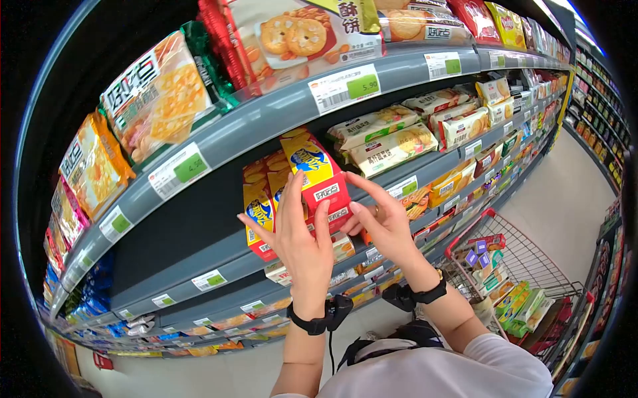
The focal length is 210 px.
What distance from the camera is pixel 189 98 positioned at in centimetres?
14.9

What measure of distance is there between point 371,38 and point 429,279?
337 mm

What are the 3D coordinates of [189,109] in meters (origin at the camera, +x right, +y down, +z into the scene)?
(-0.137, -0.090, 0.157)

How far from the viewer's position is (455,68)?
0.714 ft

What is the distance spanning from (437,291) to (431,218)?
0.39 m

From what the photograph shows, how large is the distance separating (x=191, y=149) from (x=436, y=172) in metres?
0.45

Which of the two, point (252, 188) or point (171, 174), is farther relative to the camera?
point (252, 188)

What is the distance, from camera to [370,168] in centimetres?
37.4

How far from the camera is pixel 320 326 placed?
267 millimetres

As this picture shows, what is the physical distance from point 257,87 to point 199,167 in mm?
105

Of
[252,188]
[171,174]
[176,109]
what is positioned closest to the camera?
[176,109]

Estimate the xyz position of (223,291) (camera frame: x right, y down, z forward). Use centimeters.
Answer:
(-31.7, 28.6, 52.7)

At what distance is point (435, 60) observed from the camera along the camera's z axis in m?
0.20

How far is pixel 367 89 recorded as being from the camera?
207mm

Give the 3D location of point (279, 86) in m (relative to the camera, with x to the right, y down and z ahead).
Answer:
(-0.047, -0.115, 0.182)

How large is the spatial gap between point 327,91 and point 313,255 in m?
0.19

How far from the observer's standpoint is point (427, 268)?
0.27 metres

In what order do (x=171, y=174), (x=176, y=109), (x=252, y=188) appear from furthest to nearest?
(x=252, y=188) → (x=171, y=174) → (x=176, y=109)

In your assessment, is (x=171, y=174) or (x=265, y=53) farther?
(x=171, y=174)

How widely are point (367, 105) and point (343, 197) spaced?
0.46m

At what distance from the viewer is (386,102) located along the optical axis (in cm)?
61.4

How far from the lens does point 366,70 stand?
19.5 cm
